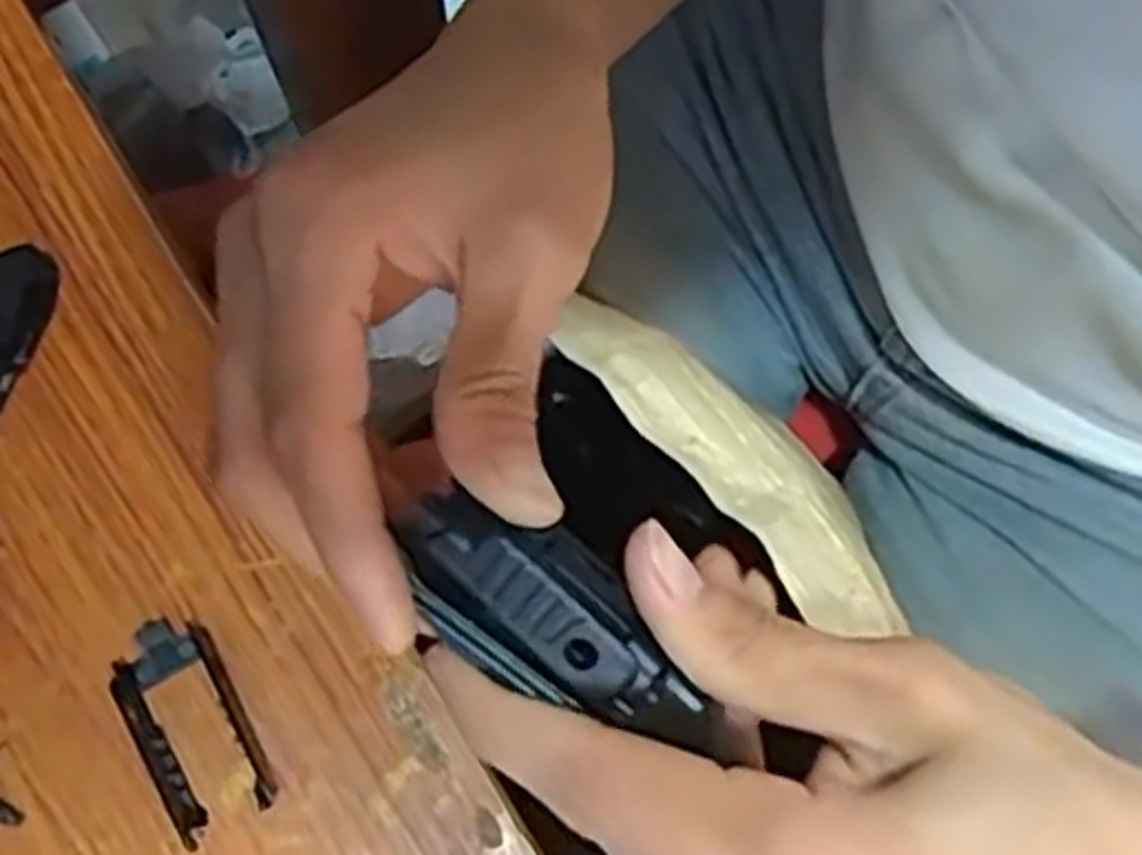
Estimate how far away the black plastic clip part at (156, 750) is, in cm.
28.5
